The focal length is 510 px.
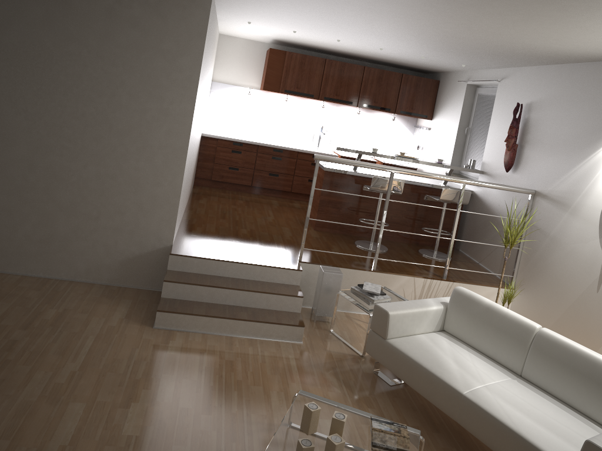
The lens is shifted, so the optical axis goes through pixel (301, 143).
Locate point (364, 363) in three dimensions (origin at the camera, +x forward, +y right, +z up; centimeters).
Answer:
(412, 51, -177)

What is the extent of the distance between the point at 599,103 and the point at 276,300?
3342 millimetres

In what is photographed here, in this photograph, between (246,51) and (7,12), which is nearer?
(7,12)

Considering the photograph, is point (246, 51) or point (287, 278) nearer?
point (287, 278)

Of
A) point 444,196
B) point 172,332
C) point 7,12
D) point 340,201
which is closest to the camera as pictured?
point 172,332

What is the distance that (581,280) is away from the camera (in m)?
4.43

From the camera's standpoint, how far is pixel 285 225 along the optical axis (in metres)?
6.26

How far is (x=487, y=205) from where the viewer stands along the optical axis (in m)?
6.12

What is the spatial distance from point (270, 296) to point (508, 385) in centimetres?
198

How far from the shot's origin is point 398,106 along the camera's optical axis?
8.03 m

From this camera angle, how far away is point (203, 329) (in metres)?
4.15

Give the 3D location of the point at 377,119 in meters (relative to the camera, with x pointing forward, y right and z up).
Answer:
(8.66, 1.29, 0.40)

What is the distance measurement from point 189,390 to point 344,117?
19.0 ft

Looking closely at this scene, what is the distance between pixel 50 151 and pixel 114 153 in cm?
55

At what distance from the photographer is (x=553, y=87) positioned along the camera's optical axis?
207 inches

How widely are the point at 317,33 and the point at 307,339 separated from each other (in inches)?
135

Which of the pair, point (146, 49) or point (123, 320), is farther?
point (146, 49)

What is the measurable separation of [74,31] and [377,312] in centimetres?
344

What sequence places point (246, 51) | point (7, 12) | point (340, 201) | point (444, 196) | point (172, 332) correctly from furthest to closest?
point (246, 51) > point (340, 201) > point (444, 196) > point (7, 12) > point (172, 332)

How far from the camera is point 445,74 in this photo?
312 inches

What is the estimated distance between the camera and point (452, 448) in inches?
127

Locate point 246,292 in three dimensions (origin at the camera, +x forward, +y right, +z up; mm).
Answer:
(4424, -467, -1281)

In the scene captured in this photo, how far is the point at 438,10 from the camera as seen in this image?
12.4 ft
